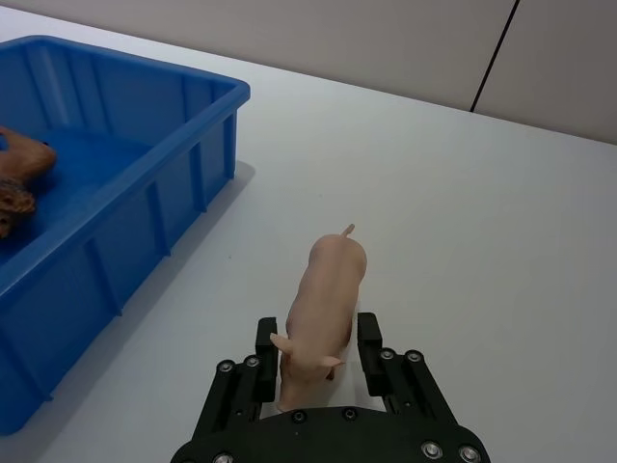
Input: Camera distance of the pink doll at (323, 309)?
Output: 169 millimeters
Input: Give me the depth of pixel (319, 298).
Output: 171 millimeters
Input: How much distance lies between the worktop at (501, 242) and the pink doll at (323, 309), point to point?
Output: 193 millimeters
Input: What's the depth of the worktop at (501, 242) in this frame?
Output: 294 millimeters
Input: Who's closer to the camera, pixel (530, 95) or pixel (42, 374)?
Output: pixel (42, 374)
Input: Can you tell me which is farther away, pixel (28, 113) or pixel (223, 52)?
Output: pixel (223, 52)
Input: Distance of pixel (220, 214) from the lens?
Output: 273 millimeters
